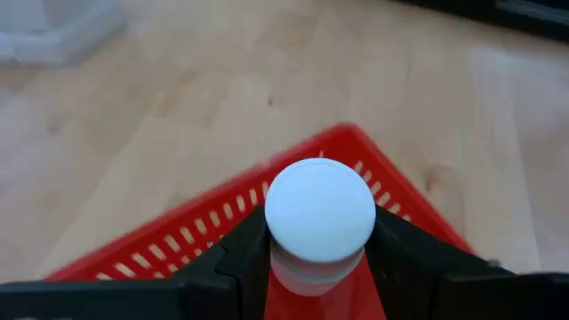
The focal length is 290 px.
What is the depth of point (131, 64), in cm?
23.3
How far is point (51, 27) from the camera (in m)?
0.205
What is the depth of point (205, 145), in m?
0.201
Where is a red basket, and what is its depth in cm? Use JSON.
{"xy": [153, 250], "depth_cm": 12.4}
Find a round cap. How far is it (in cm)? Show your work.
Location: (318, 203)
Opposite edges: (265, 210), (374, 210)
Size in pixels = 374 - 265 = 109 px
Real size ~ 3.4 cm
Depth = focal length * real size / size in pixels = 290 * 3.4 / 109 = 9.0 cm
